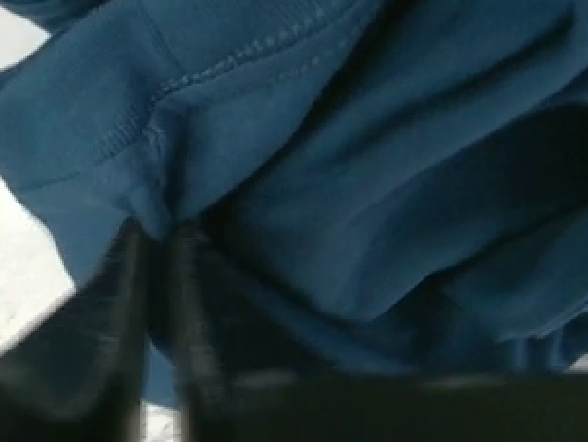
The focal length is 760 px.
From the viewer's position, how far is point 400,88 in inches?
5.53

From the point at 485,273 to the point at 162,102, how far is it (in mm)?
82

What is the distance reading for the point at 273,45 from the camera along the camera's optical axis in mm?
126

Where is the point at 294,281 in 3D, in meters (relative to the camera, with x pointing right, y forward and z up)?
(0.000, 0.155, -0.012)

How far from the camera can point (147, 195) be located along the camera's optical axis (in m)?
0.133

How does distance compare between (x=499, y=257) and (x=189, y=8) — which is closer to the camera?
(x=189, y=8)

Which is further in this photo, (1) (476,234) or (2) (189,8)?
(1) (476,234)

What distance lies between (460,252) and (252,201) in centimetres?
4.7

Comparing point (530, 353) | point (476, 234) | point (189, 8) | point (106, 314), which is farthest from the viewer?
point (530, 353)

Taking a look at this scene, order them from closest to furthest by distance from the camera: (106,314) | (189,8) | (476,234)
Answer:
(106,314) → (189,8) → (476,234)

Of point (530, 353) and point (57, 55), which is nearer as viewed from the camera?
point (57, 55)

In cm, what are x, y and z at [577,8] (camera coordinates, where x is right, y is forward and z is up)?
(4.8, 13.5, 3.6)

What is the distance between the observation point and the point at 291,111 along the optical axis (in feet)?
0.440

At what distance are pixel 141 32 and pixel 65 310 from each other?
2.03 inches

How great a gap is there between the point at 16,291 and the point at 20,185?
0.313 feet

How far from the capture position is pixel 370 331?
0.174 meters

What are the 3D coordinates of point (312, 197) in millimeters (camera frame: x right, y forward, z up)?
(3, 147, 5)

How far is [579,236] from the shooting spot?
0.163m

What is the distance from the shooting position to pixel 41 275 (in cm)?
22.2

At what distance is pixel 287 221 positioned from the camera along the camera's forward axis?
149mm

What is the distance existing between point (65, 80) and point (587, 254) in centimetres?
10.7

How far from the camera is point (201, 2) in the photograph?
0.122m

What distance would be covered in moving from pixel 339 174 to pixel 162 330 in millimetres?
43
